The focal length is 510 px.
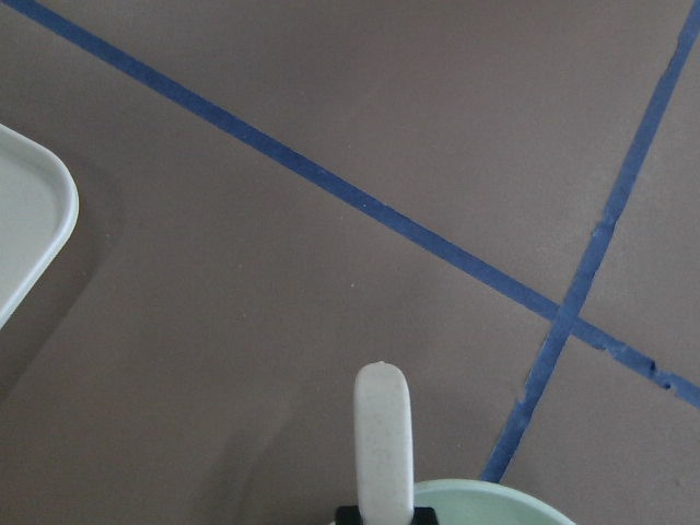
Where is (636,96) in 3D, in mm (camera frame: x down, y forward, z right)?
(-97, 290, 163)

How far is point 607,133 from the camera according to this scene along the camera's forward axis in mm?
282

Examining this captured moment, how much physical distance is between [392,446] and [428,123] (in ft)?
0.594

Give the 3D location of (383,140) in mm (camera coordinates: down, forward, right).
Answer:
(-66, 267, 17)

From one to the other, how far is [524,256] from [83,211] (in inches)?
8.48

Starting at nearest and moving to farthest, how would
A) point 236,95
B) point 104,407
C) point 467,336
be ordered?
point 104,407, point 467,336, point 236,95

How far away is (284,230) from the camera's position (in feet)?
0.814

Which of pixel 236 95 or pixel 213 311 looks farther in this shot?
pixel 236 95

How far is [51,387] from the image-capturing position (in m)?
0.219

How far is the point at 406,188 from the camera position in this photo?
261 mm

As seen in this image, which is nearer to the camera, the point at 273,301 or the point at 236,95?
the point at 273,301

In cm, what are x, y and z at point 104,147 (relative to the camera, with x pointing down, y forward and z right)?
(-5.8, 25.0, -12.1)

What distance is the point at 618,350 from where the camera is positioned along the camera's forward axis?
249 mm

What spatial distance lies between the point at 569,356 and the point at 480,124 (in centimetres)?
12.9

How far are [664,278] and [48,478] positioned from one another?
0.303 m

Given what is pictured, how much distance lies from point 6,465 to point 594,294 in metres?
0.277

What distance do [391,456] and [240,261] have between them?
5.01 inches

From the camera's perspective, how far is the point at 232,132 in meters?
0.259

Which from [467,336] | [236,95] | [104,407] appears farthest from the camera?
[236,95]

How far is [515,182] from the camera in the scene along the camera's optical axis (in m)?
0.268

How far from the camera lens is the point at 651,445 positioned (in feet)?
0.781

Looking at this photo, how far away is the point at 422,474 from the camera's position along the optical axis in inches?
8.84

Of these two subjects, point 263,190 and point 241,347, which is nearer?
point 241,347
